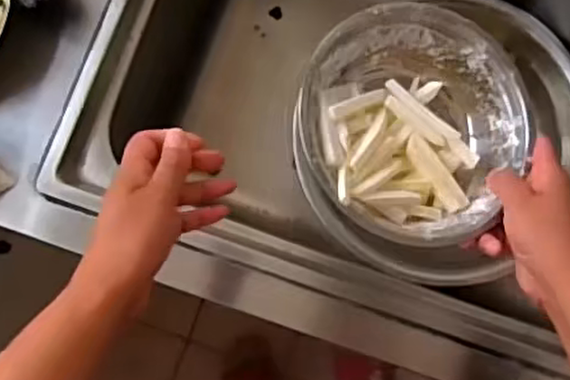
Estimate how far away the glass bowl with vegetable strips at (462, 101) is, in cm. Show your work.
Opposite edges: (412, 0), (412, 245)
Physical size: about 19.2 cm
Size in the image = 245 - 0 = 245 px
Focal length: about 700 px
Depth = focal length * physical size / size in the image = 700 * 19.2 / 245 = 54.9 cm
